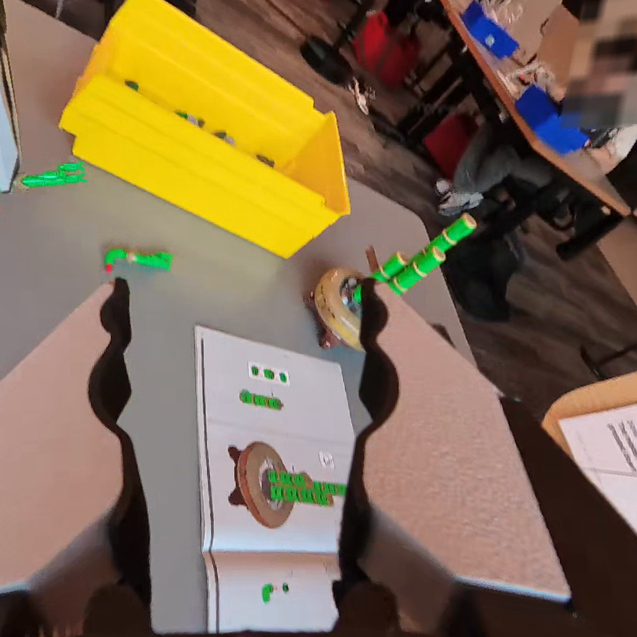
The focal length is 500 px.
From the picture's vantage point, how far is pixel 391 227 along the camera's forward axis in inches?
33.36

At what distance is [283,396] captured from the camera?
0.479 meters

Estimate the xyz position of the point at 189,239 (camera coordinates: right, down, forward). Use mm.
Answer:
(-141, -84, 516)

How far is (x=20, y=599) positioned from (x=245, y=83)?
2.178 ft

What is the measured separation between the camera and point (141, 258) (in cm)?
44.4

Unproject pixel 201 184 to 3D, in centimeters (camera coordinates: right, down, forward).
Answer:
(-12.5, -13.9, 50.9)

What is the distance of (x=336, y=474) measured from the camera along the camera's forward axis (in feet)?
1.529

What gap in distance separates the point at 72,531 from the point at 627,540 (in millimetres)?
74

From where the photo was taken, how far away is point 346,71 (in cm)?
326.6

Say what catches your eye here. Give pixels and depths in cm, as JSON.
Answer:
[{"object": "yellow bin", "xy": [209, 139], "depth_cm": 46.5}, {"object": "instruction booklet", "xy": [273, 469], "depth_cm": 42.2}]

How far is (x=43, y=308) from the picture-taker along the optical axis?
0.364 meters

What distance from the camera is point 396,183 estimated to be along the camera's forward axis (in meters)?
2.956

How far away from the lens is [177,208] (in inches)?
20.99
